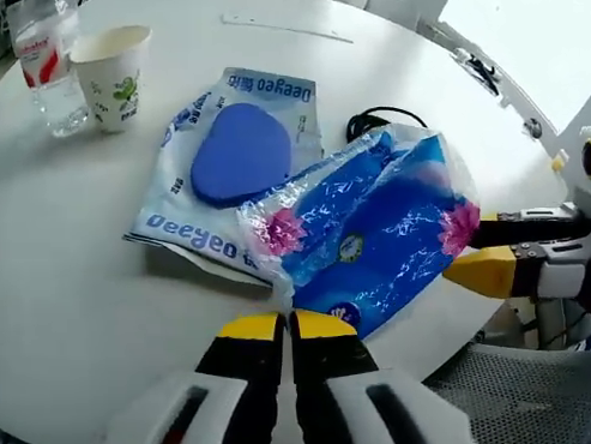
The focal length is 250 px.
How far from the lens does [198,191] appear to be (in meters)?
0.17

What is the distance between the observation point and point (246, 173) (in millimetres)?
184

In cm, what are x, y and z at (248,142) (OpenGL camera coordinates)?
(-3.9, 6.6, -19.9)

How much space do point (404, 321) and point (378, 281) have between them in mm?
70

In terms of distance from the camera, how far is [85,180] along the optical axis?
0.15 metres

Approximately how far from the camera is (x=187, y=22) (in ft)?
1.05

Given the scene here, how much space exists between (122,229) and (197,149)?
3.45 inches

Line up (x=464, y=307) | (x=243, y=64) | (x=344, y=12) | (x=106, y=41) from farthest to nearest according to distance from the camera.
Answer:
(x=344, y=12) > (x=243, y=64) > (x=464, y=307) > (x=106, y=41)

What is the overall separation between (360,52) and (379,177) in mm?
449

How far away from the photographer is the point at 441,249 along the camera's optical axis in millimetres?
131

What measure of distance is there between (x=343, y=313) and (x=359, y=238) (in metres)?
0.04

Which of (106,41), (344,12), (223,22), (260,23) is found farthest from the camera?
(344,12)

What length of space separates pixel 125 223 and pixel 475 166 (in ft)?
1.54

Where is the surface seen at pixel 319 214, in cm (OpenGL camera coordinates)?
(1.3, 0.4, -13.4)

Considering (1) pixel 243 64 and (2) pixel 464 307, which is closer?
(2) pixel 464 307

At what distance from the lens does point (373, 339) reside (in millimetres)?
160

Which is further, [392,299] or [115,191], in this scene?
[115,191]

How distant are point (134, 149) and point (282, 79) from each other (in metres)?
0.16

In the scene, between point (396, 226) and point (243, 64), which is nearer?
point (396, 226)

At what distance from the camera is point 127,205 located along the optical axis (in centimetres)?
15.2

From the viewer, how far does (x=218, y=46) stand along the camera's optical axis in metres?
0.29

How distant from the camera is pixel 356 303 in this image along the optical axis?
13.1 cm

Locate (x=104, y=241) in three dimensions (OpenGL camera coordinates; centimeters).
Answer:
(-12.8, -1.7, -13.5)
